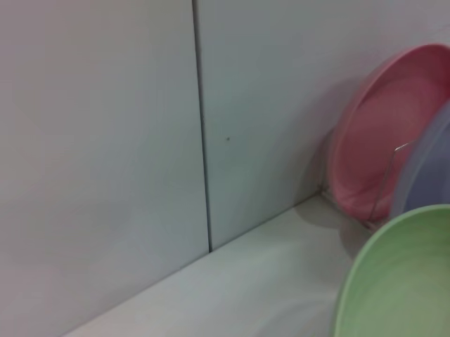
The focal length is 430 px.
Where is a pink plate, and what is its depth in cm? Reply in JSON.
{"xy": [380, 147], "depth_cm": 48.9}
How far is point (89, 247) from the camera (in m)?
0.372
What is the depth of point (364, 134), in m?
0.469
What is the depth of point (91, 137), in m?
0.324
